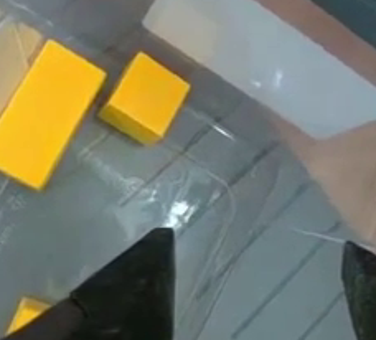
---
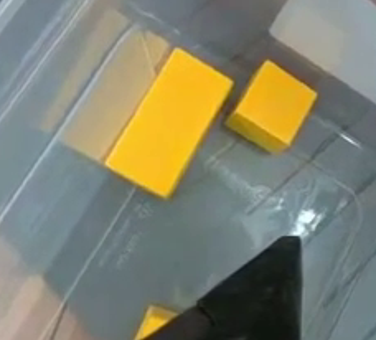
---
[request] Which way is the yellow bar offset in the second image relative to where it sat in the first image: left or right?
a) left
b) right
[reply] b
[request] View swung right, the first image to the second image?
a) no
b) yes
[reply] a
